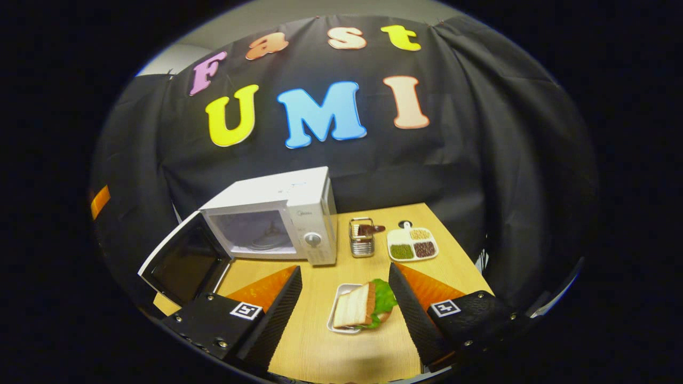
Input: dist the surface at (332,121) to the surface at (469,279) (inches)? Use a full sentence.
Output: The surface at (332,121) and the surface at (469,279) sit about 30.7in from each other.
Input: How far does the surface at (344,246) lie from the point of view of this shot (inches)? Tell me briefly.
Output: From the lens, the surface at (344,246) is about 21.6in away.
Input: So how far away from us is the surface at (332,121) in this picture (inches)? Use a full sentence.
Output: The estimated depth of the surface at (332,121) from the camera is 24.9in.
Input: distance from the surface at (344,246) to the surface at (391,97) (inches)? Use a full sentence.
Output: The segment joining the surface at (344,246) and the surface at (391,97) has a length of 27.5in.
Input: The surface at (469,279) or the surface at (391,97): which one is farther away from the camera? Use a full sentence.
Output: Of the surface at (469,279) and the surface at (391,97), the one farther from the camera is the surface at (391,97).
